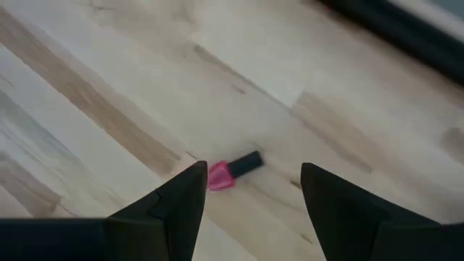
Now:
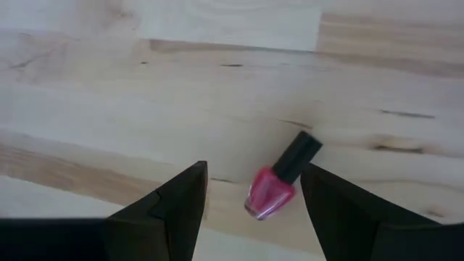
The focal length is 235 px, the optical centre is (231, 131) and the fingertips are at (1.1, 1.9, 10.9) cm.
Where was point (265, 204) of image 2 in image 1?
[212, 183]
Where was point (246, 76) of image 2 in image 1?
[243, 101]
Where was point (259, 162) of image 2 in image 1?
[220, 157]
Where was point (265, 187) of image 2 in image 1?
[217, 173]
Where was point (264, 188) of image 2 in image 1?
[217, 173]
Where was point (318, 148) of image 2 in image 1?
[260, 166]
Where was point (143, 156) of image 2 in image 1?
[150, 114]
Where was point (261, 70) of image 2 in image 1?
[254, 103]
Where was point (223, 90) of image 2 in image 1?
[224, 102]
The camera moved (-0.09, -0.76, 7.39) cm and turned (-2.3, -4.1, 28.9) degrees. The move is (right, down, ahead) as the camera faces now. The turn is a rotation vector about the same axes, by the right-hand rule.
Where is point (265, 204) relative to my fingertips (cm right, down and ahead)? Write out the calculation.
Match in image 1: (212, 183)
Lens distortion: small
Without the rotation = (212, 183) rotated by (2.3, 4.1, -28.9) degrees = (253, 172)
Parallax in y = 172 - 204 = -32 px
Pixels from centre = 172 - 131 = 41 px
Depth = (focal length * move down - pixels from centre * move ahead) / parallax = (235 * (-0.76) - 41 * 7.39) / (-32) = (-178.6 - 302.99) / (-32) = -481.59 / (-32) = 15.0 cm
Right of the camera = (x - centre x) * depth / focal length = (265 - 231) * 15.0 / 235 = 2.2 cm
Down from the camera = (y - centre y) * depth / focal length = (204 - 131) * 15.0 / 235 = 4.7 cm
From the fingertips = (right, down, depth) - fingertips = (2.2, 4.7, 15.0) - (1.1, 1.9, 10.9) = (1.1, 2.8, 4.1) cm
If I closed now, would that point be between the fingertips? no
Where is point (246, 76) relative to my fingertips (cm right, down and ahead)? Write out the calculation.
Match in image 1: (243, 101)
Lens distortion: small
Without the rotation = (243, 101) rotated by (2.3, 4.1, -28.9) degrees = (241, 85)
Parallax in y = 85 - 76 = 9 px, too small to triangulate
Depth ≈ 16.3 cm
Right of the camera = (x - centre x) * depth / focal length = (246 - 231) * 16.3 / 235 = 1.0 cm
Down from the camera = (y - centre y) * depth / focal length = (76 - 131) * 16.3 / 235 = -3.8 cm
From the fingertips = (right, down, depth) - fingertips = (1.0, -3.8, 16.3) - (1.1, 1.9, 10.9) = (-0.1, -5.7, 5.4) cm
If I closed now, would that point be between the fingertips? no
